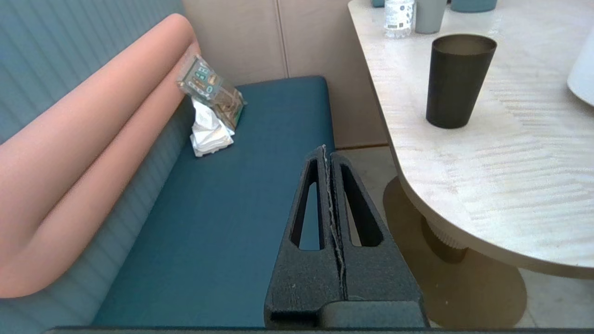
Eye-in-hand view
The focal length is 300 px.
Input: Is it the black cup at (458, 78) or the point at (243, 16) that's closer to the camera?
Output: The black cup at (458, 78) is closer to the camera.
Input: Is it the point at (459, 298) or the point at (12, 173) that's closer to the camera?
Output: The point at (12, 173) is closer to the camera.
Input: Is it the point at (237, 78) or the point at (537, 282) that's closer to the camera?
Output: The point at (537, 282) is closer to the camera.
